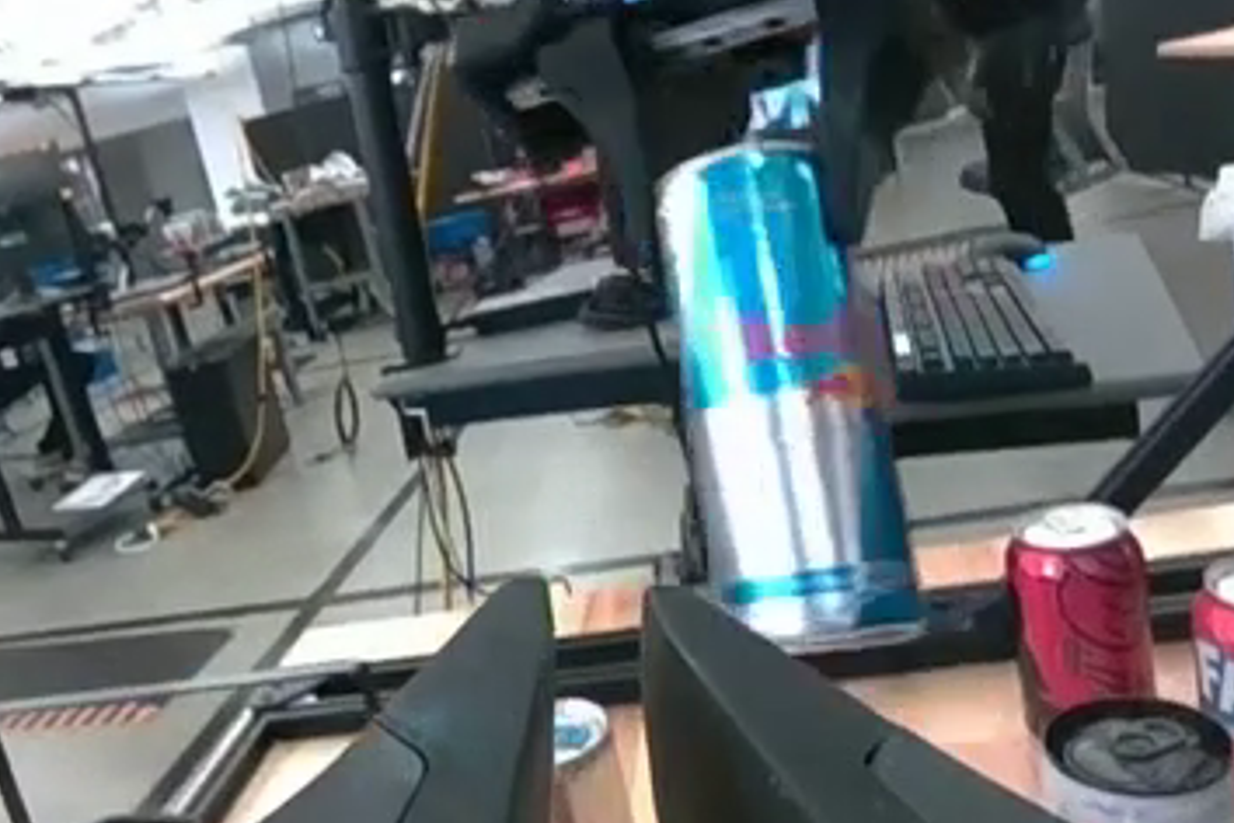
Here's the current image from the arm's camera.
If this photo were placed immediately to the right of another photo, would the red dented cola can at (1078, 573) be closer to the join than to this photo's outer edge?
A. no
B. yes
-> A.
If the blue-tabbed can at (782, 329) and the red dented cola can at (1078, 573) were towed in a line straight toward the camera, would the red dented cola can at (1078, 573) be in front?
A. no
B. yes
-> A.
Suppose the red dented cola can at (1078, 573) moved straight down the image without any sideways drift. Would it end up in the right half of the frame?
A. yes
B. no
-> A.
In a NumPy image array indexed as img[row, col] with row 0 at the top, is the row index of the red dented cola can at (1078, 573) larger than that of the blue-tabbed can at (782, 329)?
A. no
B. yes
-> B.
